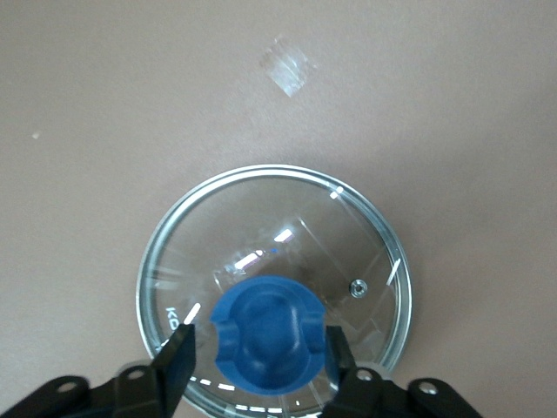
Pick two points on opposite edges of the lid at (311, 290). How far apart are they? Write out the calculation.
Physical size ≈ 16.9 cm
Endpoints: (137, 290), (410, 290)
Apparent size = 410 - 137 = 273 px
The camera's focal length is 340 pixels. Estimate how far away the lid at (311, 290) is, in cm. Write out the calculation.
Distance = focal length * physical size / apparent size = 340 * 16.9 / 273 = 21.0 cm
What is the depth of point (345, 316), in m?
0.21
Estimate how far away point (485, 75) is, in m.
0.20
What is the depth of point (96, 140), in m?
0.21
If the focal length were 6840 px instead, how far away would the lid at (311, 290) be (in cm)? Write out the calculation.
Distance = focal length * physical size / apparent size = 6840 * 16.9 / 273 = 423.4 cm
